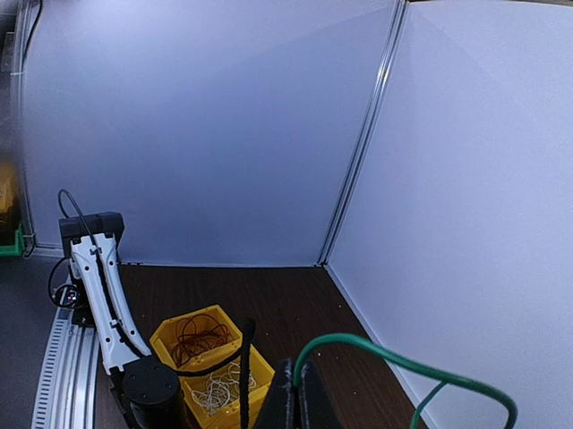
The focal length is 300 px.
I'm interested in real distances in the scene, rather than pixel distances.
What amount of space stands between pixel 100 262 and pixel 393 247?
2.316ft

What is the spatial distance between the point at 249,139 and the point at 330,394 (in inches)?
27.02

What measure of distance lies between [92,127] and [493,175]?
947 millimetres

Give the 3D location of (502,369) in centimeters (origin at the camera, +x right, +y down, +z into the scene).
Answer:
(42.1, 31.3, 44.5)

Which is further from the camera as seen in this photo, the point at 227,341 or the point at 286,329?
the point at 286,329

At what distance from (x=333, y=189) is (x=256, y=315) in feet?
1.57

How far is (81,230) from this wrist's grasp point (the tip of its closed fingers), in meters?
0.36

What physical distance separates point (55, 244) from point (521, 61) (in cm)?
130.2

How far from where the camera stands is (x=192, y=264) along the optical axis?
909 mm

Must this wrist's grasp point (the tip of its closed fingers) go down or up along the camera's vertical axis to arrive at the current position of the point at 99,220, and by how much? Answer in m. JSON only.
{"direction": "up", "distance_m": 0.044}

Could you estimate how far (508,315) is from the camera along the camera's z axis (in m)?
0.46

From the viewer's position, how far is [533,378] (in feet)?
1.24

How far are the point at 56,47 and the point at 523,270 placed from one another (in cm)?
113.5

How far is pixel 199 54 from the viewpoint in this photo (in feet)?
2.17

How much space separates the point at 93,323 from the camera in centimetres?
57.2

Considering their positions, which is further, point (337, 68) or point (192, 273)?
point (192, 273)

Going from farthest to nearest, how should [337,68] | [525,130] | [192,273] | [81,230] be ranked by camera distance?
[192,273], [337,68], [525,130], [81,230]

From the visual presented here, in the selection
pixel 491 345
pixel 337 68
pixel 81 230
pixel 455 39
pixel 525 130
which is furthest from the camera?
pixel 337 68

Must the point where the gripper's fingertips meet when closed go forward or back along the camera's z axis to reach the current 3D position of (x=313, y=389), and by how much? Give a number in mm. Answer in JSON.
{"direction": "back", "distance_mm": 20}

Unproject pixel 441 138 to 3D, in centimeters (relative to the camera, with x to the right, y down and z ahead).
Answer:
(36.2, -17.9, 65.3)

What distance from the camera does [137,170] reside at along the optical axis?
0.75 meters

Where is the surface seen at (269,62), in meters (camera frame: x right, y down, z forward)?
(-0.055, -0.394, 0.729)

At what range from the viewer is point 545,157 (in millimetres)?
412

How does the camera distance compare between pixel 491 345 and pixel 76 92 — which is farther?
pixel 76 92

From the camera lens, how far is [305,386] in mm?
74

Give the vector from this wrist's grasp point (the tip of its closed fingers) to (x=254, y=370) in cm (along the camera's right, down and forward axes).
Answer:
(-7.7, 27.5, 48.0)

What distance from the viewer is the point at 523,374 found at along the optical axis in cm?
40.1
